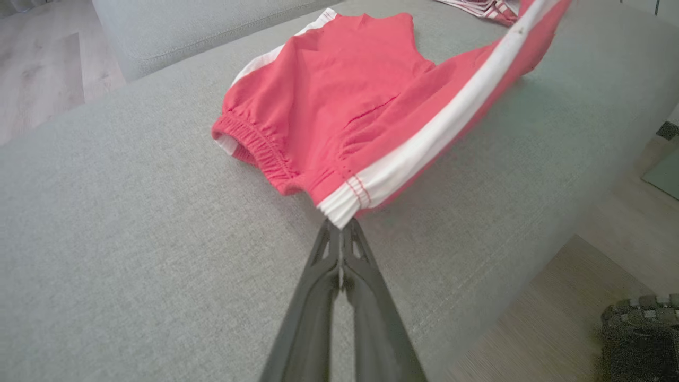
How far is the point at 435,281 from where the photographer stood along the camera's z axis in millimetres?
197

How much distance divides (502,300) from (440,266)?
6.1 cm

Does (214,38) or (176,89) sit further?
(214,38)

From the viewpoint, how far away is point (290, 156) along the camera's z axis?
20.8 centimetres

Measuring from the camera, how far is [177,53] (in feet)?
1.612

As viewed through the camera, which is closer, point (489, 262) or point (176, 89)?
point (489, 262)

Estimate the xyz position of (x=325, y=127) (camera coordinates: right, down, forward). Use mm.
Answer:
(-11, -48, 229)

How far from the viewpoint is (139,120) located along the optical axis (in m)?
0.287

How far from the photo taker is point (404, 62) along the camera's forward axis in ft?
0.967

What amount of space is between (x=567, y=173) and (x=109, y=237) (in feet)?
1.369

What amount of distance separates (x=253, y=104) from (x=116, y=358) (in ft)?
0.665

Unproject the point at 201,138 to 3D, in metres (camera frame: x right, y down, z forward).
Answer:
(-0.137, -0.044, 0.258)

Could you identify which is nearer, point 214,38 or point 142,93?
point 142,93

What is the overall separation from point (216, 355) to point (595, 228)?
0.768 meters

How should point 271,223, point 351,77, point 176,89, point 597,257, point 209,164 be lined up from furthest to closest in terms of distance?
point 597,257 > point 176,89 > point 351,77 > point 209,164 > point 271,223

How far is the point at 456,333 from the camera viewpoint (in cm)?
19.0

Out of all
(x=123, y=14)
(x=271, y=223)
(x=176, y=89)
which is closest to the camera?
(x=271, y=223)

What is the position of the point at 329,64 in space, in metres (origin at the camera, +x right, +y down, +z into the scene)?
(-0.010, -0.130, 0.285)

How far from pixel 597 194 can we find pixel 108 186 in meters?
0.470

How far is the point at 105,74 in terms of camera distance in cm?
108.6

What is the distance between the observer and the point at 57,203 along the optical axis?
0.748 feet

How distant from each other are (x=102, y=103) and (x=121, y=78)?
1.003 m

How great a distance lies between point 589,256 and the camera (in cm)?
52.9
